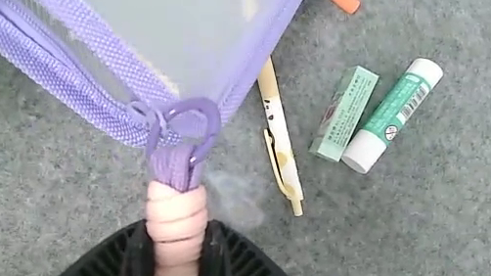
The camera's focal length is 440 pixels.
How wide does the green-and-white tube at (424, 73) measure? Roughly is fine.
Answer: Approximately 2 cm.
Estimate the actual length of the green-and-white tube at (424, 73). Roughly is fine.
Answer: I make the green-and-white tube at (424, 73) about 9 cm.
